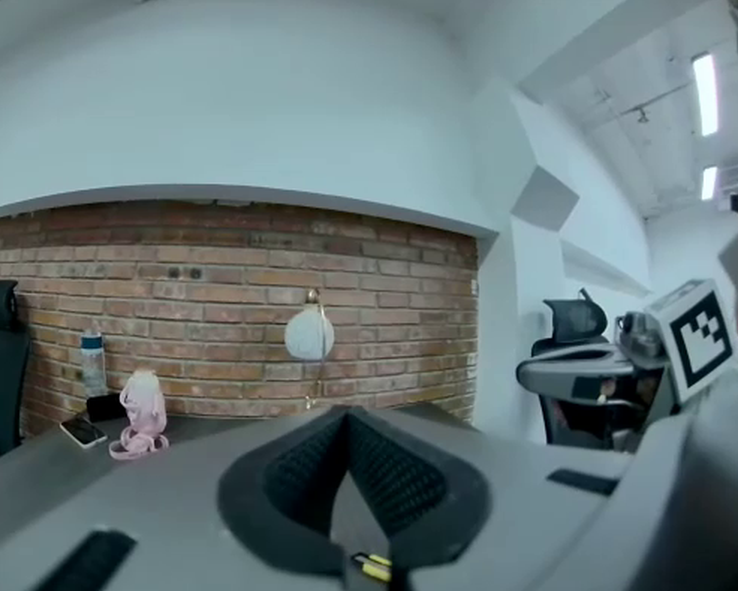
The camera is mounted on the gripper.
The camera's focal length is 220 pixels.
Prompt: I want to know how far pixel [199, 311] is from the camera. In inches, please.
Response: The camera is 22 inches from pixel [199, 311].

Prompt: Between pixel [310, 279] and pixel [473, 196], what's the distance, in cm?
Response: Looks like 68 centimeters.

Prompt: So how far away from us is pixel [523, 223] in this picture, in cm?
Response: Approximately 81 centimeters.

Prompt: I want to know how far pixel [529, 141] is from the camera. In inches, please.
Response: Its depth is about 26 inches.

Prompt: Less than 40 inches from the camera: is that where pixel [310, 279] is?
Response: yes

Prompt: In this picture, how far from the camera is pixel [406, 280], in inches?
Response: 32 inches from the camera.

